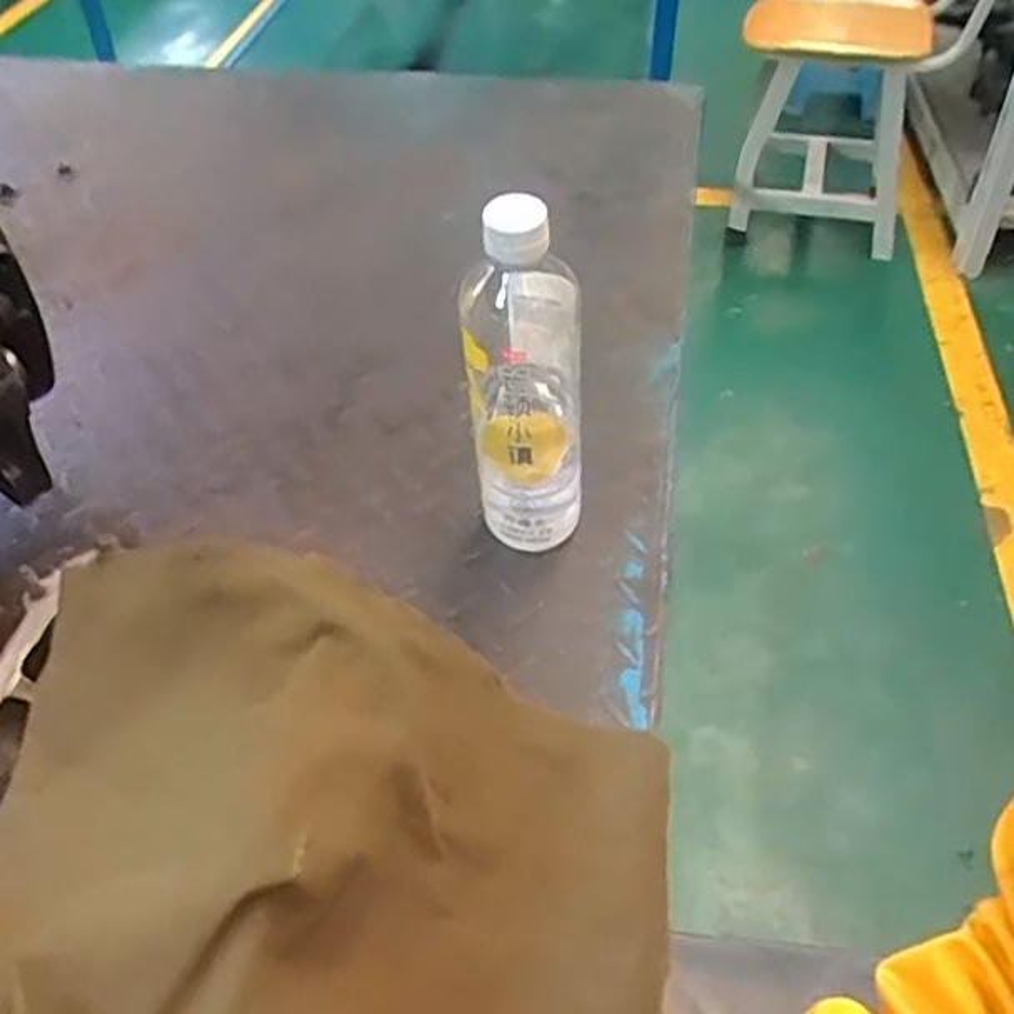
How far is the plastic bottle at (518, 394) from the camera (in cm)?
52.0
